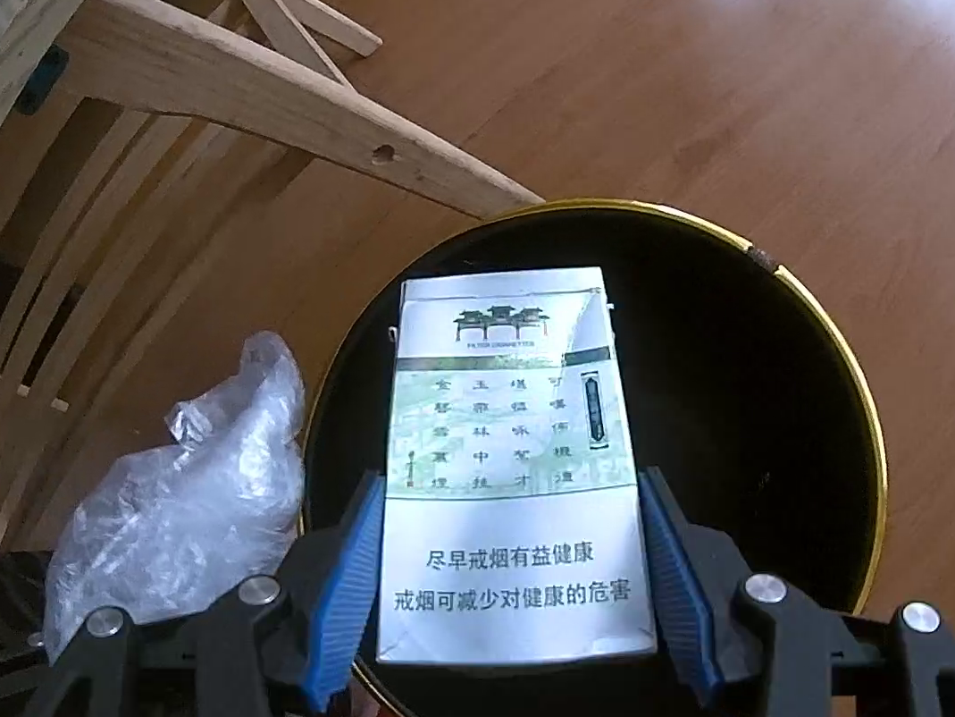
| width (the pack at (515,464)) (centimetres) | 6 |
